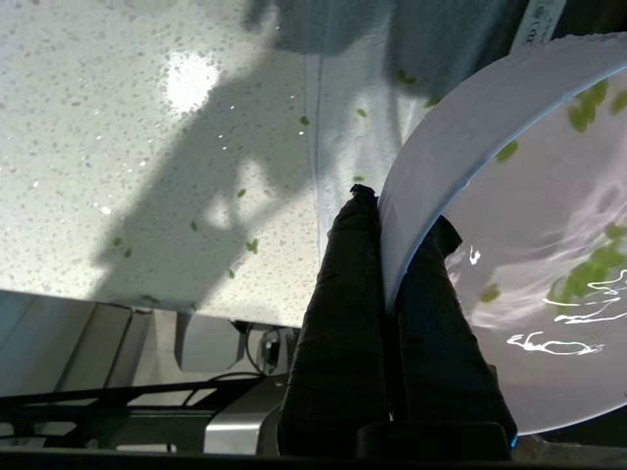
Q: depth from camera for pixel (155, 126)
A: 30.8cm
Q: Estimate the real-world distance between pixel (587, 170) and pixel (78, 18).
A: 29.1cm
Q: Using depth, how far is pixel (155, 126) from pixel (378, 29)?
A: 16.9cm
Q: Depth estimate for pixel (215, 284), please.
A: 38.5cm
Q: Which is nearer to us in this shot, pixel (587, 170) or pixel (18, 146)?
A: Pixel (587, 170)
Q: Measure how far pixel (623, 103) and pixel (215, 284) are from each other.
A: 32.9cm
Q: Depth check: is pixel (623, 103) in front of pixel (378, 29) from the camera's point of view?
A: Yes
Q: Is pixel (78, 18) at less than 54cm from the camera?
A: Yes
